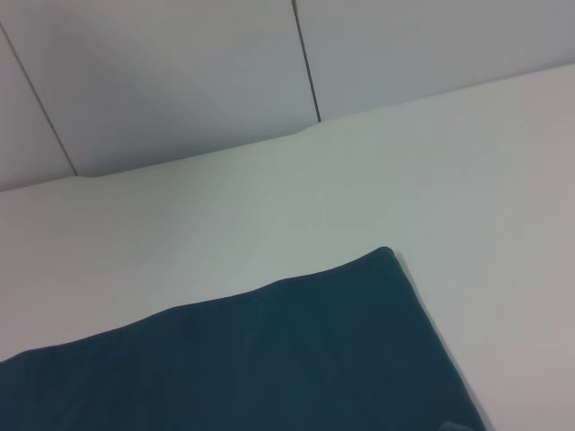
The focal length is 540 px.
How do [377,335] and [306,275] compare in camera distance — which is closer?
[377,335]

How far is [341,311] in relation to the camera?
44.6 centimetres

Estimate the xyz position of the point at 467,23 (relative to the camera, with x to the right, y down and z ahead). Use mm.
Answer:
(226, -250, 708)

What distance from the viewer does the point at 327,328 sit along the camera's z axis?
0.434 m

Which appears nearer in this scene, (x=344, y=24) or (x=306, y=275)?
(x=306, y=275)

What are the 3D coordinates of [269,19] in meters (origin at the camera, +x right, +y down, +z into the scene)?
(-0.030, -0.255, 0.702)

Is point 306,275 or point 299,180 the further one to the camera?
point 299,180

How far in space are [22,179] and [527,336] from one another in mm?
754

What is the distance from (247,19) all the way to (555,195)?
427 mm

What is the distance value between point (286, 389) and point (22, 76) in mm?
596

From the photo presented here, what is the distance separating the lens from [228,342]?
1.468ft

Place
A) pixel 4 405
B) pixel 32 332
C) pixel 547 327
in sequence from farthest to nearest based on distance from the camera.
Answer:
1. pixel 32 332
2. pixel 4 405
3. pixel 547 327

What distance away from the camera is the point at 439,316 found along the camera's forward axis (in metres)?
0.416

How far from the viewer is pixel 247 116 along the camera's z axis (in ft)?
2.563

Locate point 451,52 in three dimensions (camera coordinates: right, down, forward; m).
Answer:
(0.211, -0.220, 0.730)

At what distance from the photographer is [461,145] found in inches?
24.96

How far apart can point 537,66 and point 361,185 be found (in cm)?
33.4

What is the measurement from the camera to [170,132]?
0.796 m

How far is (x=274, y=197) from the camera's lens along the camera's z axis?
63.8 cm

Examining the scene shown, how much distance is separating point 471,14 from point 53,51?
1.791 ft

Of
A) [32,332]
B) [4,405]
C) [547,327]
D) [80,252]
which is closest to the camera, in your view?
[547,327]

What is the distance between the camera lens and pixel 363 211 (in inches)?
22.26

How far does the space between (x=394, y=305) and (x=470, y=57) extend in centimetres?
44.2
